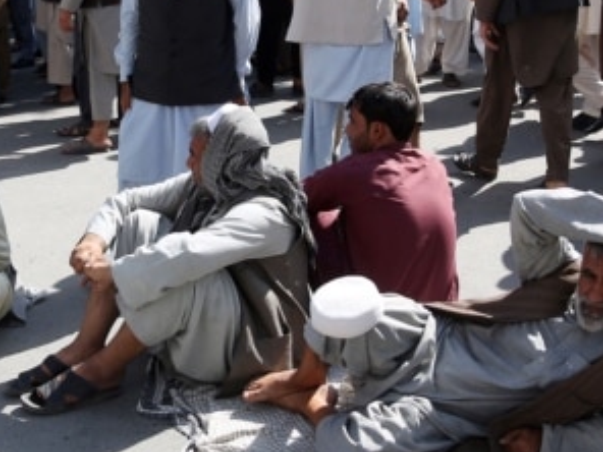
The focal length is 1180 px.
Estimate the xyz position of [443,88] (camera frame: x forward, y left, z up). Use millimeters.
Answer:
(9553, -1152, 1120)

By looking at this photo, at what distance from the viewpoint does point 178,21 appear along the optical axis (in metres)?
5.27

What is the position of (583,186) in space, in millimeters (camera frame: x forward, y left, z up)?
(6623, -1583, 224)

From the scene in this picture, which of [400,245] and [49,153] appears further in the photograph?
[49,153]

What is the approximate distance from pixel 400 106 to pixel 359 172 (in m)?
0.28

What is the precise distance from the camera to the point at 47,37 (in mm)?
9635

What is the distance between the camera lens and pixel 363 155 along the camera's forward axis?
4.15m

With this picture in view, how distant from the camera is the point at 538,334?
3583 mm

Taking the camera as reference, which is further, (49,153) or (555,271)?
(49,153)

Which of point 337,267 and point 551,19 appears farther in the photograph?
point 551,19

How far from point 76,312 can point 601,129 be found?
4.34 meters

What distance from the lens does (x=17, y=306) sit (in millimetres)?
4846

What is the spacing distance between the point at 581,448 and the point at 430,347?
53 centimetres

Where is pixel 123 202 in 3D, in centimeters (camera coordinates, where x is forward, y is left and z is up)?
(421, 64, 8)

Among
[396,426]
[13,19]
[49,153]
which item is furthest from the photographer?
[13,19]

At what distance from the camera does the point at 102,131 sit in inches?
304

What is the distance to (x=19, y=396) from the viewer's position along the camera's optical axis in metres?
4.15

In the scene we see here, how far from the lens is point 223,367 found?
4.02 metres

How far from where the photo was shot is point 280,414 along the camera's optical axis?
3.94 meters

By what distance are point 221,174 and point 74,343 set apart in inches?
32.1

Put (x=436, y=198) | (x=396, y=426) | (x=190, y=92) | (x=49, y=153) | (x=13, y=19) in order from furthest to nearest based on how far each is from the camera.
(x=13, y=19)
(x=49, y=153)
(x=190, y=92)
(x=436, y=198)
(x=396, y=426)

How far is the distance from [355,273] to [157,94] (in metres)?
1.64

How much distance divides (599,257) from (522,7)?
307cm
